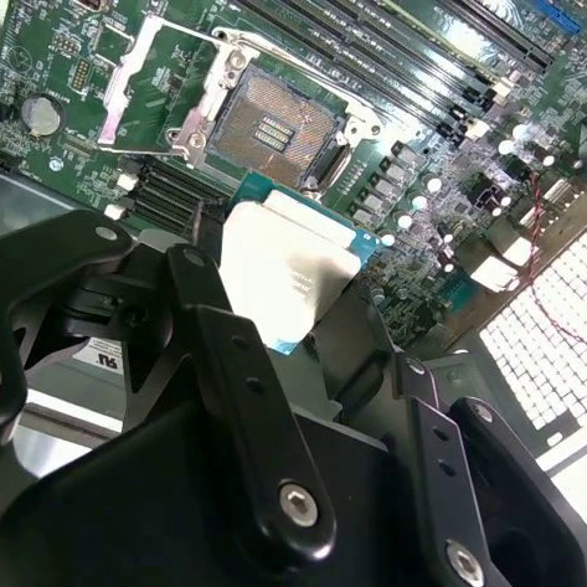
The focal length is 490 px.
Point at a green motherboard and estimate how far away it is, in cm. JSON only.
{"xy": [408, 114], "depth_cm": 25.7}
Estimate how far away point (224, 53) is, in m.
0.239
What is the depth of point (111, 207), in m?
0.274
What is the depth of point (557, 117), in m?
0.258
